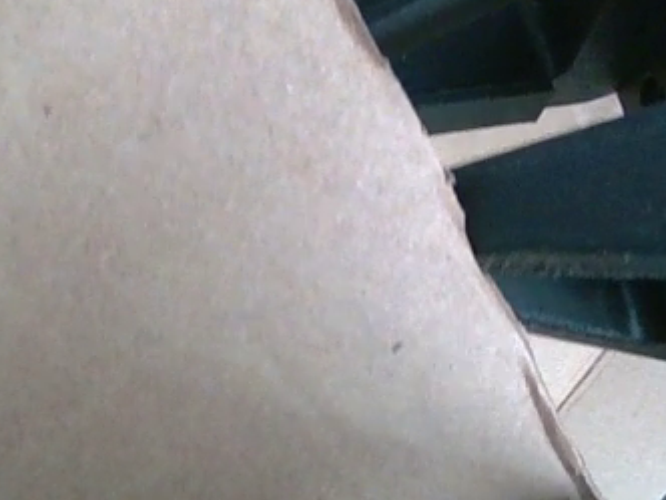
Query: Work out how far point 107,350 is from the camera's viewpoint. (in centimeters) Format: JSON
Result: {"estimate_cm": 6.3}
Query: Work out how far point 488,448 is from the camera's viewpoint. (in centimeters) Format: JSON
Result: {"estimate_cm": 8.1}
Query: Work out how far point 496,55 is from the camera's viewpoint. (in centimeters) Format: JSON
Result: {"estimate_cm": 12.4}
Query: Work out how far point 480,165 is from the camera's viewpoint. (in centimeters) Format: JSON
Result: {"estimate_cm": 8.2}
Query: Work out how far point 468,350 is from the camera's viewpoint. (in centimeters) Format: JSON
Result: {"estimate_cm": 7.8}
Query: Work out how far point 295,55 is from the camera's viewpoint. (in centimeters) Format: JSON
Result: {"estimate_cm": 6.6}
